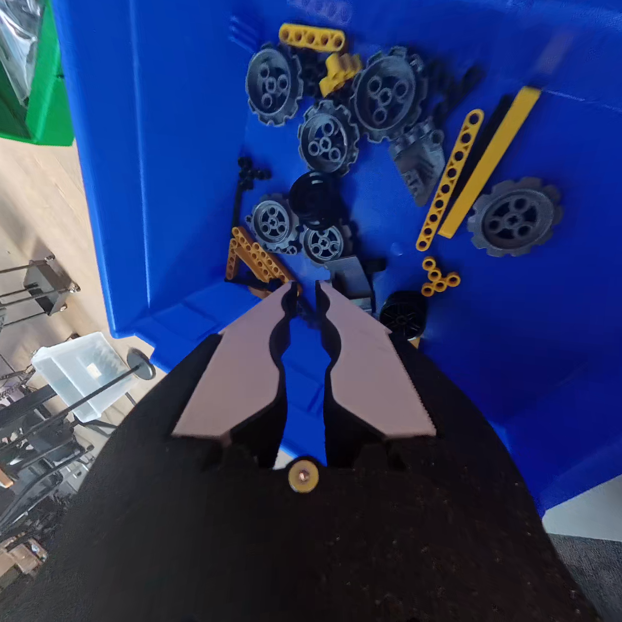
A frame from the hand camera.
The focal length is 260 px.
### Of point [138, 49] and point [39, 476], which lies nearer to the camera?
Point [138, 49].

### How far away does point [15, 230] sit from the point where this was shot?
1.779 m.

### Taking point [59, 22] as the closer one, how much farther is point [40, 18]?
0.060 m.

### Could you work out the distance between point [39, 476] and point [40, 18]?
2.958 m.

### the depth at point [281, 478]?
0.052 m.

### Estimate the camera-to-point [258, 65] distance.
0.154 m.

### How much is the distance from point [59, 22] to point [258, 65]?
0.093 m.

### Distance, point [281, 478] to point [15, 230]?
2.714 m.

